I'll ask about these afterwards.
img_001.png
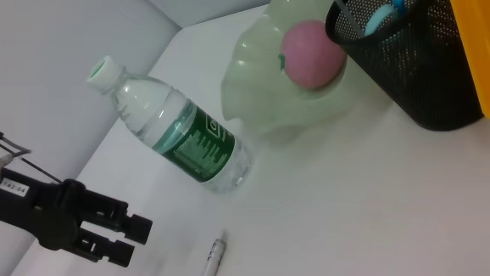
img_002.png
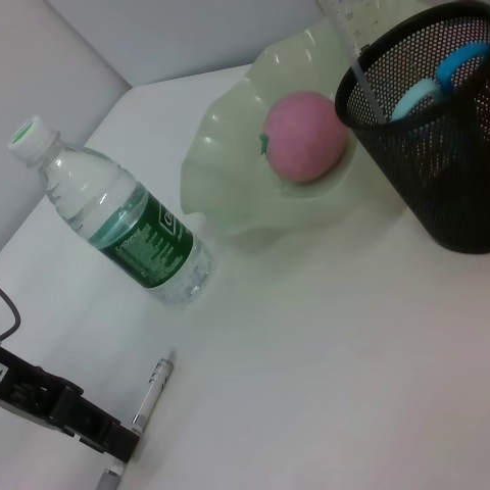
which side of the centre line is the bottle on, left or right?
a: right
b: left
b
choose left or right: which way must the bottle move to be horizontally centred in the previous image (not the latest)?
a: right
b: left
a
